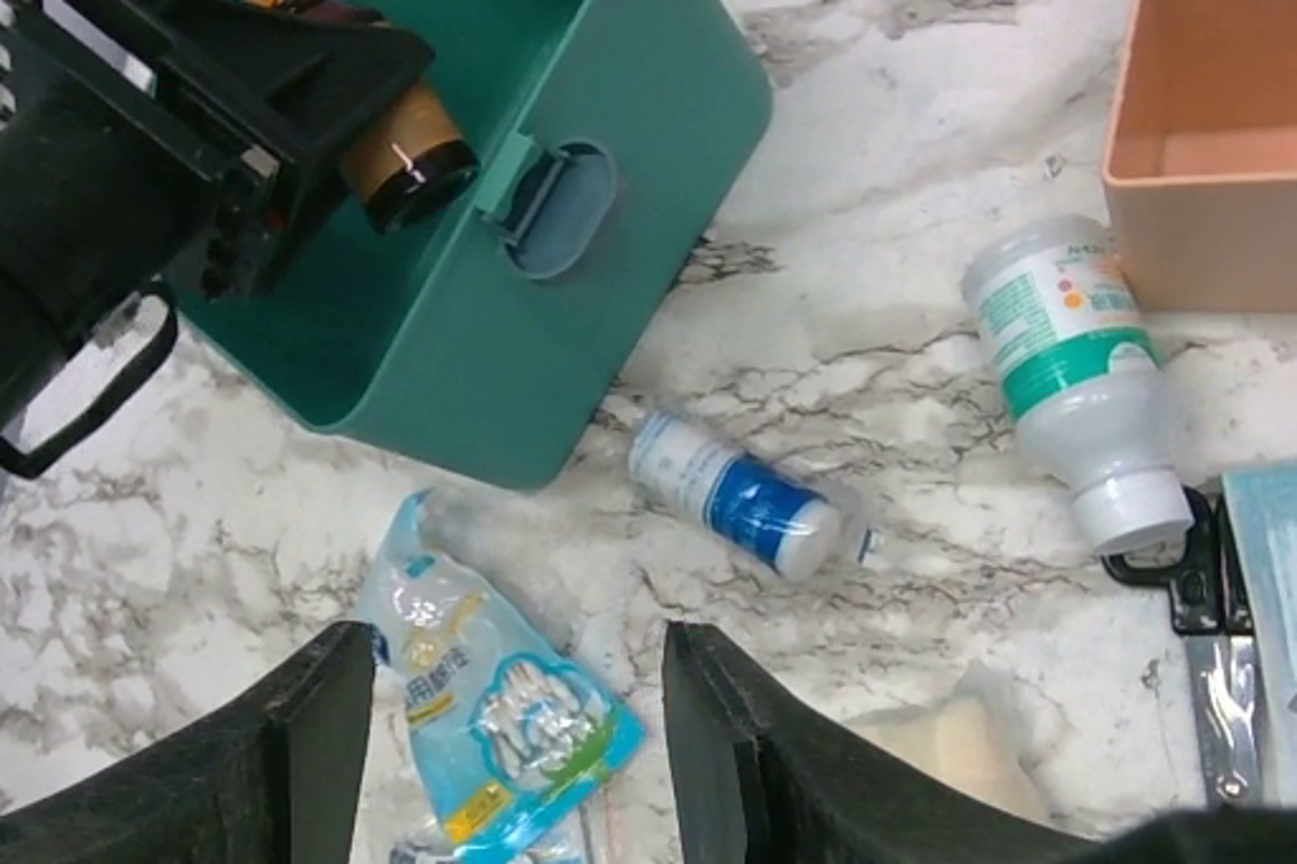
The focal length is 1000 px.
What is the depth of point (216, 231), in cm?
30.7
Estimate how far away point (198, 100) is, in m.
0.28
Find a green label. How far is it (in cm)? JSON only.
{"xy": [1090, 355], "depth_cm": 28.7}
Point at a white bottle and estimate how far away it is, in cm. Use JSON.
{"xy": [1050, 297], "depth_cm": 29.6}
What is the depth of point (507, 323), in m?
0.35
